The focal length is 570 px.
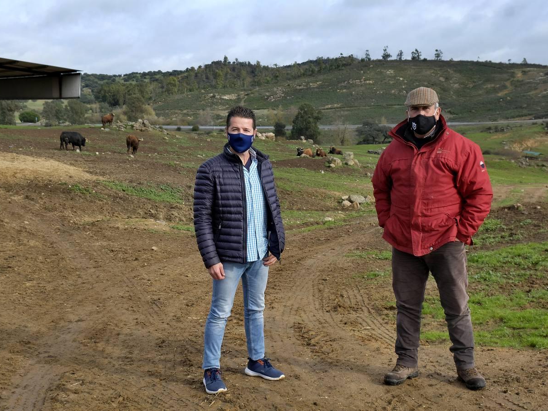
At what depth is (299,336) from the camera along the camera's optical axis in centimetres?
595

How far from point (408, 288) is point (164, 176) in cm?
1573

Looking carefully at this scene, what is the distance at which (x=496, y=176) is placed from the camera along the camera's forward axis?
30.6m

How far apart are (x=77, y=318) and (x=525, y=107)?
81.5 meters

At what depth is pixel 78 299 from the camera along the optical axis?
753 centimetres

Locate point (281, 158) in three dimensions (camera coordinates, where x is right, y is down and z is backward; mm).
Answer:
(391, -2479, -30054)

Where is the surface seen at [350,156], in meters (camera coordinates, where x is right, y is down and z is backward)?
(3.82, -2.42, -28.59)

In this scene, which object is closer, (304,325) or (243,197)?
(243,197)

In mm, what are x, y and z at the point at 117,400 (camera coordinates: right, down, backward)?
(-1156, 1438, -4188)

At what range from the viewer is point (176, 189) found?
1781cm

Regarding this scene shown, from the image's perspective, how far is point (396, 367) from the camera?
453 centimetres

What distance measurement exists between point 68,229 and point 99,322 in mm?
6201

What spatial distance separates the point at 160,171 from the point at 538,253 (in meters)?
14.1

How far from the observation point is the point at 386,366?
4.91 meters

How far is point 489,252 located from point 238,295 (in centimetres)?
444

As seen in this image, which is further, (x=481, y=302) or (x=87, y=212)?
(x=87, y=212)

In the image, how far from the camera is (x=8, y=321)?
6411 mm

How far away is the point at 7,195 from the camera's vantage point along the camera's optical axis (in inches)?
554

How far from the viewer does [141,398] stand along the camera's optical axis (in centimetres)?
423

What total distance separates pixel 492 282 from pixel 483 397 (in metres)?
4.04

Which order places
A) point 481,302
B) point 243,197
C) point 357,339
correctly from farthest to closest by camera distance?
point 481,302 → point 357,339 → point 243,197

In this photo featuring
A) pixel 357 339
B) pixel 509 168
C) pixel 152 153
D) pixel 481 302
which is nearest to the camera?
pixel 357 339
